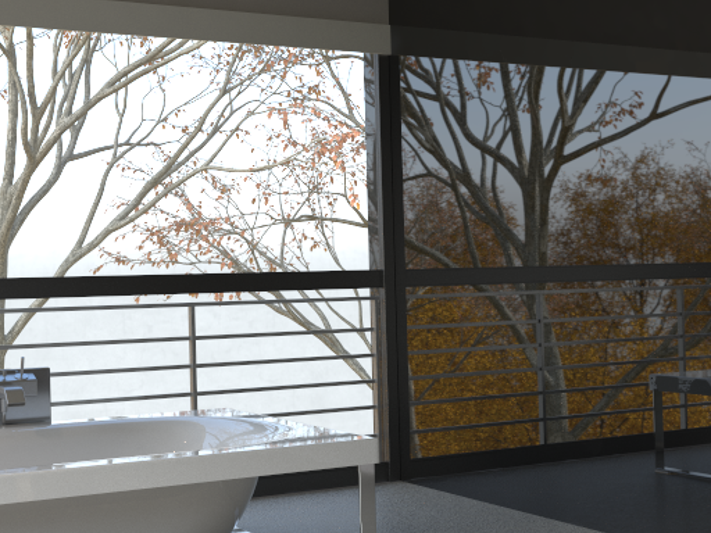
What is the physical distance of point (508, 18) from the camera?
212 inches

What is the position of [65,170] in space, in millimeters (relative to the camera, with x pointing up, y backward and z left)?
(571, -7307, 1712)

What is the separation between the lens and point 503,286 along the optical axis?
17.9 ft

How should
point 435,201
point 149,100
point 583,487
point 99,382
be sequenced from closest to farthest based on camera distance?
1. point 583,487
2. point 435,201
3. point 99,382
4. point 149,100

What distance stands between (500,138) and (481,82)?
304mm

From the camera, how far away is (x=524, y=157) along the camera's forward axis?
5297 mm

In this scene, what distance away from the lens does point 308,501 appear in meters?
5.77

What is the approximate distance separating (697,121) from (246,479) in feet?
6.64

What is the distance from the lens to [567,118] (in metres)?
5.03

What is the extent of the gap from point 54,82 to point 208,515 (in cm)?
1418

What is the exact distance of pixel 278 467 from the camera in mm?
3894

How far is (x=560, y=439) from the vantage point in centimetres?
511

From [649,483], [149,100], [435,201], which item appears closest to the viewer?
[649,483]

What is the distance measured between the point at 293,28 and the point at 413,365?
177cm

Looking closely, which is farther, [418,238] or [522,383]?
[418,238]

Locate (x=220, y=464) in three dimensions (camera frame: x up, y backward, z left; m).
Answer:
(-0.61, -3.80, 0.42)

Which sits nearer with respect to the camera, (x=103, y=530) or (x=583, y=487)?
(x=103, y=530)

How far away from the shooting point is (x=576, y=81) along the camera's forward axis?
4969 mm

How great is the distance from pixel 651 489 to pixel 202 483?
173 centimetres

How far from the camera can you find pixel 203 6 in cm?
583

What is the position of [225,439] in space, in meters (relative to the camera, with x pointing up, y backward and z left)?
(-0.66, -4.71, 0.50)

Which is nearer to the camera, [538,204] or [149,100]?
[538,204]

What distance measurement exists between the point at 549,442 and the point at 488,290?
767mm
